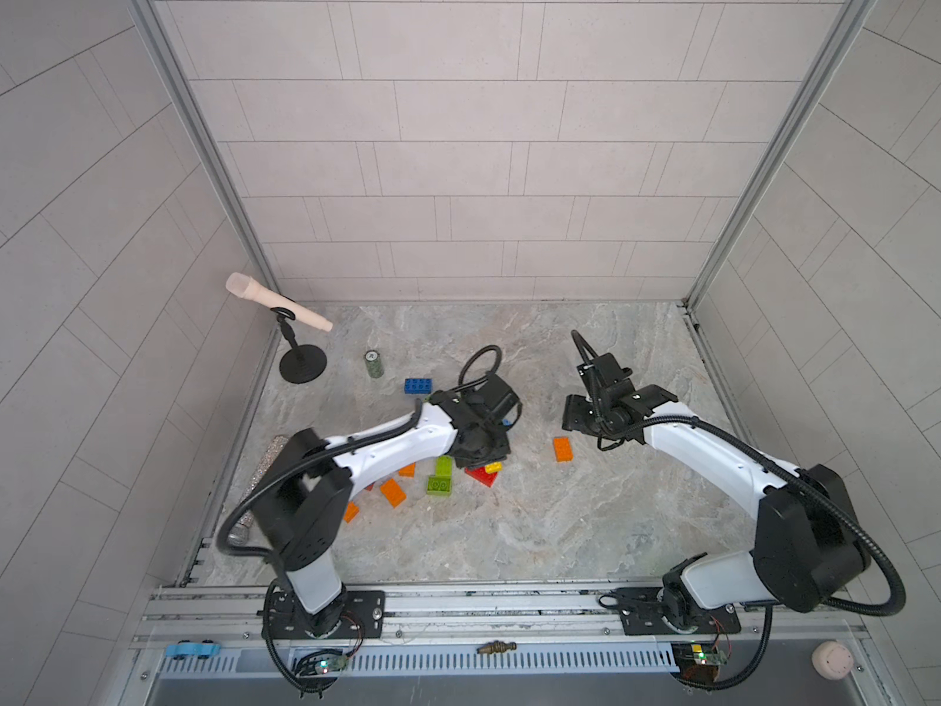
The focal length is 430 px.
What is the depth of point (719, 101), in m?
0.848
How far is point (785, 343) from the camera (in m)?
0.912
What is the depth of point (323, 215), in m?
1.033
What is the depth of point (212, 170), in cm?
90.9
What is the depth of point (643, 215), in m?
1.041
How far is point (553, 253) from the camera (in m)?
1.127
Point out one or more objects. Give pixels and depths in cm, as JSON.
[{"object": "blue clip on rail", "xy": [181, 647], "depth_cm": 67.6}, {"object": "beige microphone", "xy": [241, 283], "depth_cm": 84.5}, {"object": "black microphone stand", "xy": [303, 363], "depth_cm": 105.9}, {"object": "green battery cell", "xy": [373, 363], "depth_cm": 101.4}, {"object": "lime lego brick upside down", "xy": [437, 484], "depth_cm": 86.6}, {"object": "pink round knob", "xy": [829, 659], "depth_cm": 67.2}]
